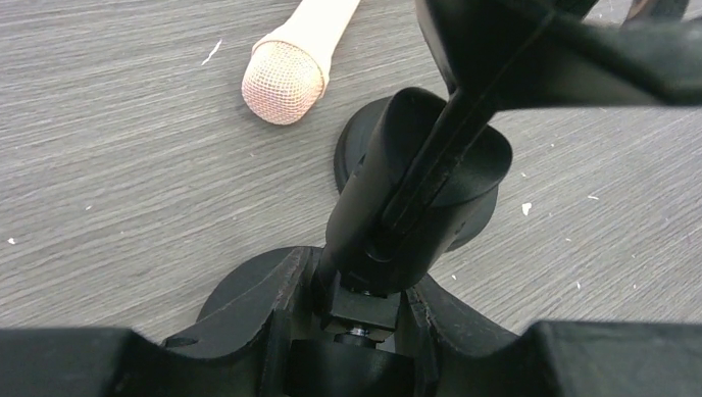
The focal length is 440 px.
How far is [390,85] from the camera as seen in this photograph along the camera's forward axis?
32.5cm

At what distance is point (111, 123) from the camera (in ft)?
0.84

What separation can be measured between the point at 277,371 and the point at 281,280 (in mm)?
25

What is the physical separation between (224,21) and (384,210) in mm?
271

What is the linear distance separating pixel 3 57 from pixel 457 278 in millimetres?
297

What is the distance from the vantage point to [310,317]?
12.9 centimetres

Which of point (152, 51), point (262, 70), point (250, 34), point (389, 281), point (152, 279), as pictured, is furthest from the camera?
point (250, 34)

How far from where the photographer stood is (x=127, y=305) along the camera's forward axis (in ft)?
0.72

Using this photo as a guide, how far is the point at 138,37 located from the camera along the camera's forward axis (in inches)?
11.20

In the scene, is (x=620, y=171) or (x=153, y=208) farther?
(x=620, y=171)

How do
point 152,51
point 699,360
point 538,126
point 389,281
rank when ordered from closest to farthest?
point 699,360 → point 389,281 → point 152,51 → point 538,126

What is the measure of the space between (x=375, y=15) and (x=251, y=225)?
201mm

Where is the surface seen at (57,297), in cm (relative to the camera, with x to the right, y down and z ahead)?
(-14.2, 4.8, 21.3)

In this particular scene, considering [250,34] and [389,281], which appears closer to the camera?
[389,281]

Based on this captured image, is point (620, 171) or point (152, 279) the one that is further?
point (620, 171)

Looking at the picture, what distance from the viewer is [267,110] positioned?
263mm

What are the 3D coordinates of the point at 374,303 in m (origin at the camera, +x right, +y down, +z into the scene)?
(0.006, 0.025, 0.105)

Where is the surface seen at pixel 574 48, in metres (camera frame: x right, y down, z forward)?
(0.025, -0.017, 0.050)

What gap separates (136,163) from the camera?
0.821ft

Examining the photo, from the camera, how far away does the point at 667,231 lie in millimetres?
342

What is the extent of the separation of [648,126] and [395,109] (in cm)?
40.4

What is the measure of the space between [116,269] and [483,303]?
0.688 feet

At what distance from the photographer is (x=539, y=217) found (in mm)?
312
